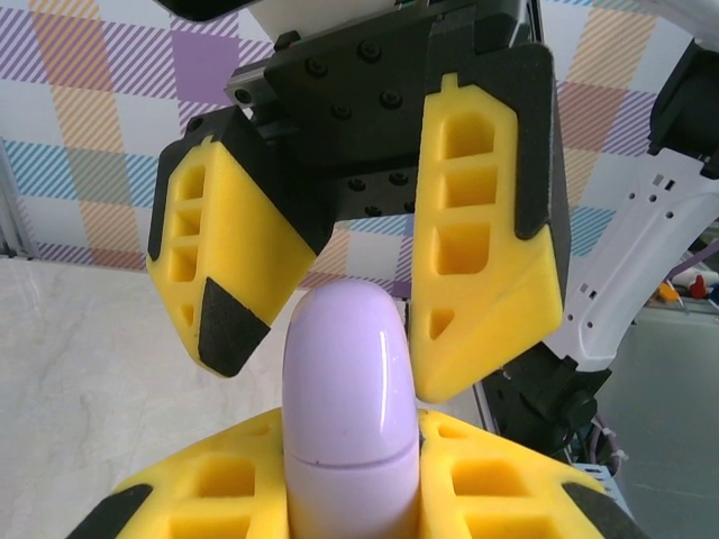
(1) Give me the depth of the spot at pixel (421, 188). Use millimeters.
Solution: 90 mm.
(2) What depth does the camera see the spot at pixel (349, 473) at? Use millimeters.
Solution: 56 mm.
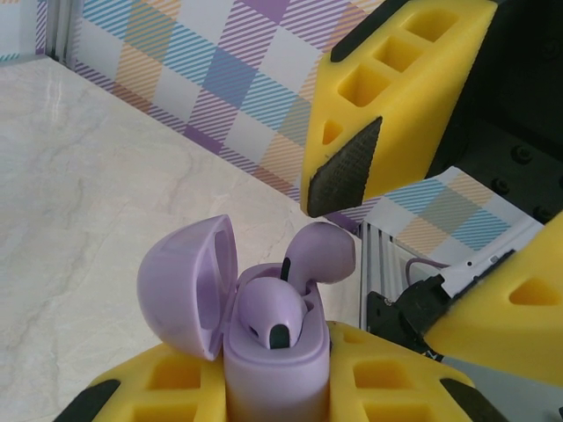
(3) Give me the depth of the spot at pixel (361, 269). Use millimeters.
Solution: 642 mm.
(4) What depth does the camera see the spot at pixel (98, 229) at? Use millimeters.
Solution: 433 mm.
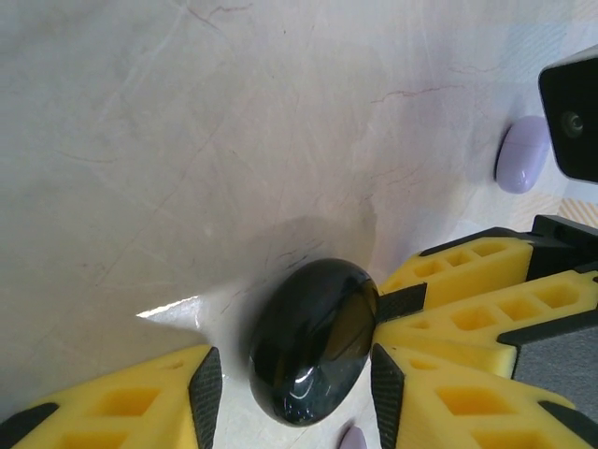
(5) Give me the depth of the spot at pixel (434, 162). Use millimeters.
Solution: 161 mm.
(6) What depth does the camera see the spot at pixel (334, 295) at? Use millimeters.
Solution: 98 mm.
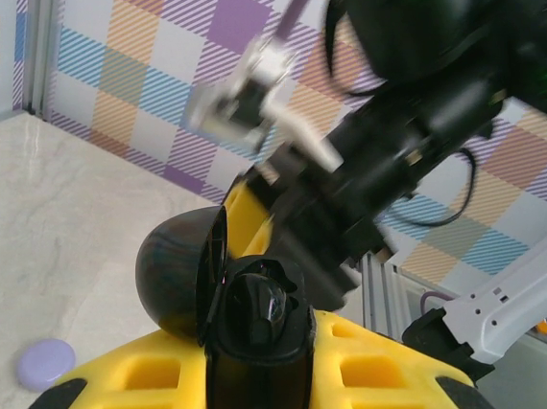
(7) Give me the depth of the spot at pixel (410, 333). Use millimeters.
Solution: 456 mm.
(8) What depth does the camera see the spot at pixel (404, 117) at? Use millimeters.
Solution: 206 mm.
